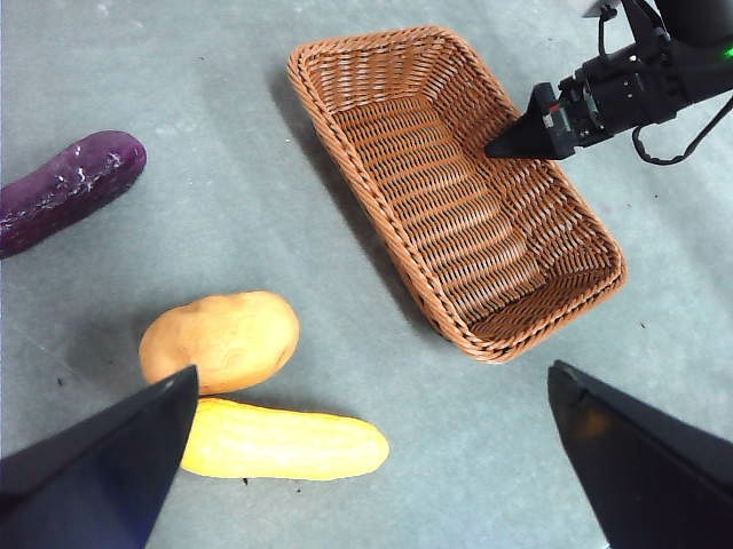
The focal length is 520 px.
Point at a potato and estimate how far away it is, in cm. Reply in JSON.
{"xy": [241, 336], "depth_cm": 30.3}
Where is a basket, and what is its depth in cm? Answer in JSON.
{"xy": [499, 251], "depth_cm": 46.8}
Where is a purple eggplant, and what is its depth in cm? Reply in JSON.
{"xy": [100, 166], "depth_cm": 34.4}
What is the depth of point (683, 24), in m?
0.343
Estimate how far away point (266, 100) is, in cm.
46.7
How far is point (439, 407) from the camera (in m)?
0.390
